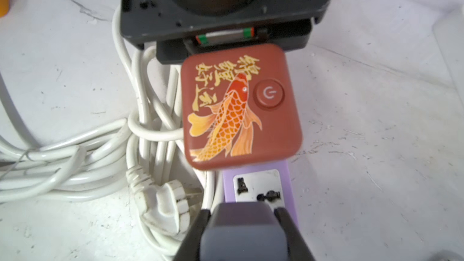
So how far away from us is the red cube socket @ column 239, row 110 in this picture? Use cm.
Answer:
9.4 cm.
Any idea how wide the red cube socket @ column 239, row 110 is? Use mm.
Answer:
53 mm.
